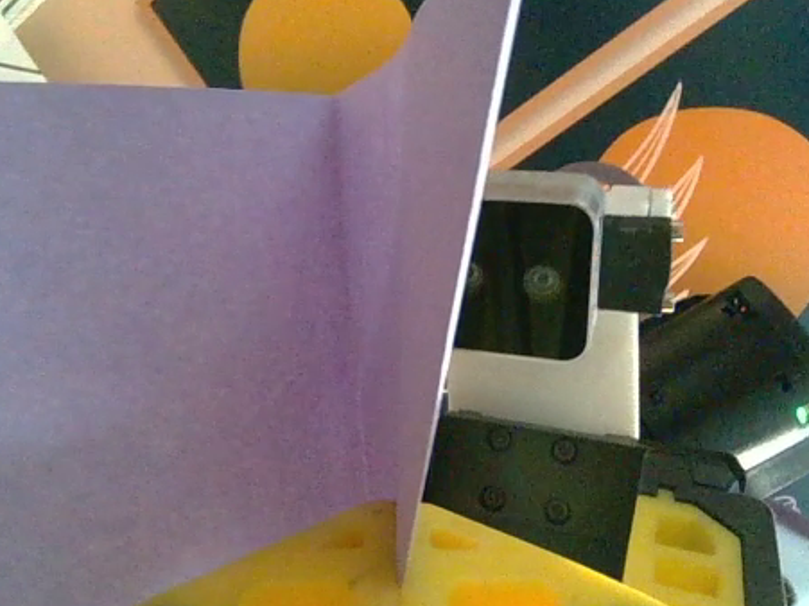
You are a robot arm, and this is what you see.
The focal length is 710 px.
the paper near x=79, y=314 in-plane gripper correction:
left 0.06 m; up 0.00 m
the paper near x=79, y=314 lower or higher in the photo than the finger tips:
higher
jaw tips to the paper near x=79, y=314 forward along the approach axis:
0.06 m
